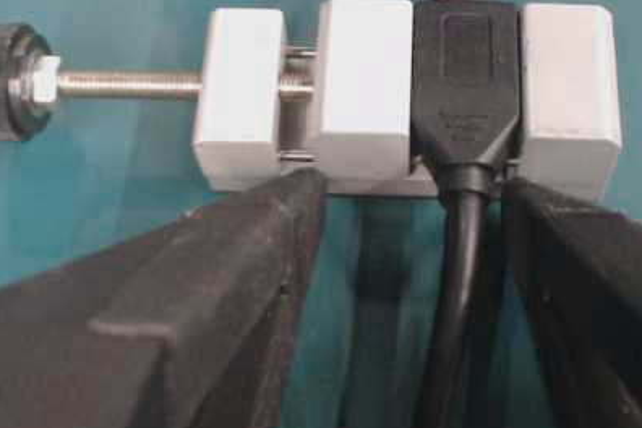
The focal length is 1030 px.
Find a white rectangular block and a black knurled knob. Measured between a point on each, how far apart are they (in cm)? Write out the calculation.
White rectangular block: pixel (564, 96), depth ≈ 14.7 cm
Black knurled knob: pixel (5, 81), depth ≈ 15.1 cm
Difference across the image ≈ 8.1 cm
Depth difference = 15.1 - 14.7 = 0.4 cm
Straight-line distance = sqrt(difference across the image^2 + depth difference^2) = sqrt(8.1^2 + 0.4^2) = 8.1 cm
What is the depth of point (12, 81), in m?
0.152
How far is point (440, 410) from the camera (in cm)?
13.6
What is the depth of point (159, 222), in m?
0.164
